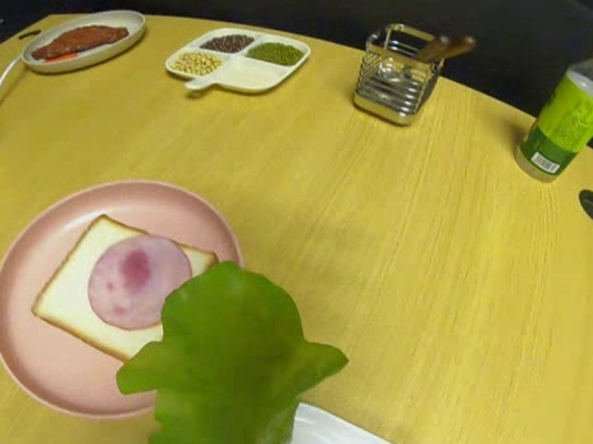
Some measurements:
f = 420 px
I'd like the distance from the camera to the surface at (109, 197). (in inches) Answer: Around 13.0 in.
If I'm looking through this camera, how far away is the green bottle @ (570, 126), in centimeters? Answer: Around 36.4 cm.
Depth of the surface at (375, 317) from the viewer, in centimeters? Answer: Around 30.4 cm.
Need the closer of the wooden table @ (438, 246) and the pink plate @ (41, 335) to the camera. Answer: The pink plate.
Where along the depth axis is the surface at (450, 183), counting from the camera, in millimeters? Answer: Around 405 mm.
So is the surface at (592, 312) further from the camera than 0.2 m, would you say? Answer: Yes.
